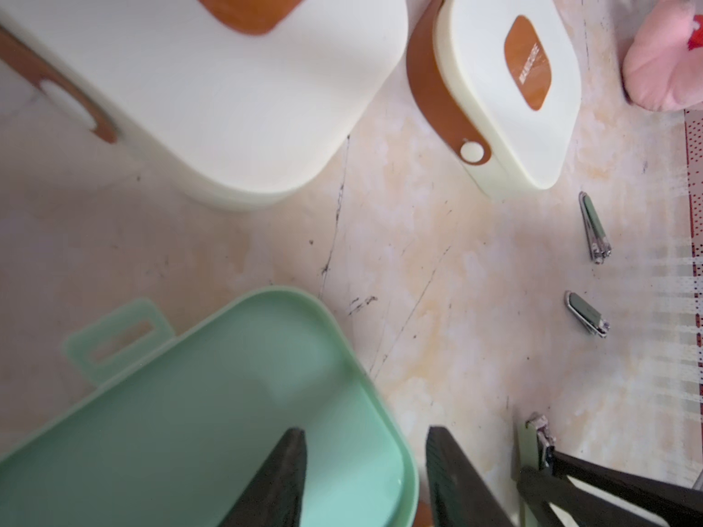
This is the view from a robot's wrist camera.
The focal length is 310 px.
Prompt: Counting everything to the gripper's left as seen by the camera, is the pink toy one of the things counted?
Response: No

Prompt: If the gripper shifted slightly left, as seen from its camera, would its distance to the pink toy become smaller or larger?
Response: Larger

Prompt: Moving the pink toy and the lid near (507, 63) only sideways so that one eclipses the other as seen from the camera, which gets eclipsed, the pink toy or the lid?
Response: The pink toy

